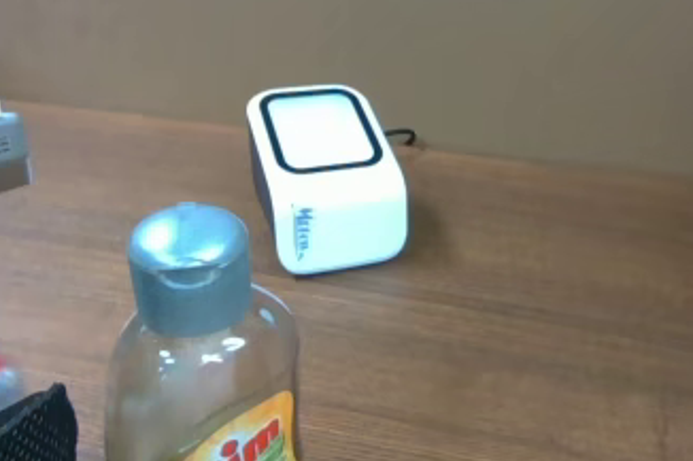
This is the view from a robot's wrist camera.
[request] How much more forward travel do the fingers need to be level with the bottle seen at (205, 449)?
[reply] Close to 69 mm.
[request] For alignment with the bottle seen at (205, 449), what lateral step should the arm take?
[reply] For the bottle seen at (205, 449): 56 mm to the left.
